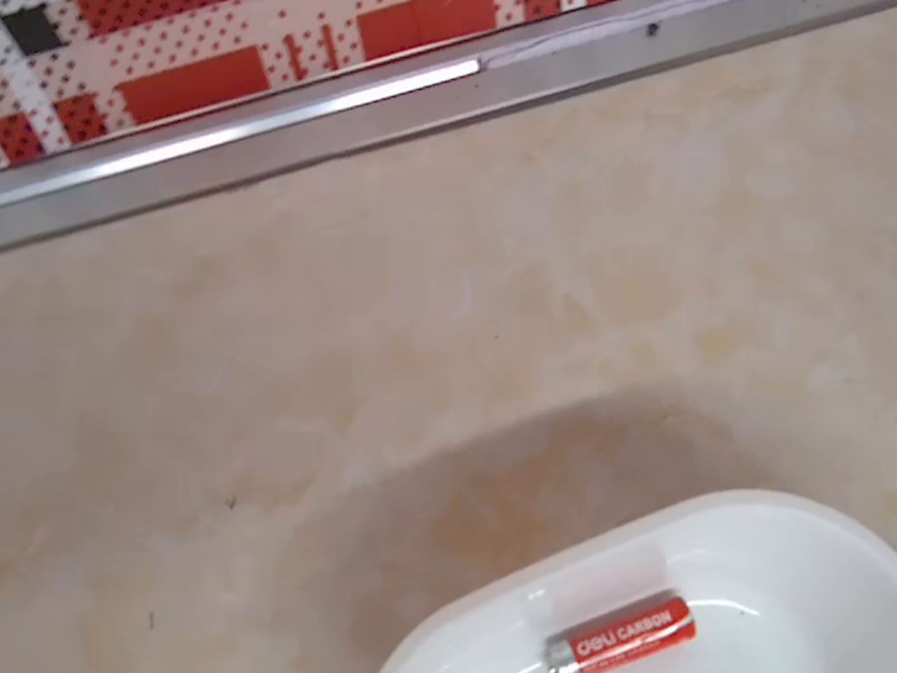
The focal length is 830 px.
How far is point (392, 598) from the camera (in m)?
0.30
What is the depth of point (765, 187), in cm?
35.2
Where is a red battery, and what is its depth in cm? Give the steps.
Position in the image: (640, 630)
Opposite edges: (546, 666), (689, 611)
Span in the image = sqrt((689 - 546)**2 + (666 - 611)**2) = 153 px
Physical span ~ 5.0 cm
Depth = focal length * physical span / span in the image = 830 * 5.0 / 153 = 27.1 cm
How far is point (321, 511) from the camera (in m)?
0.31
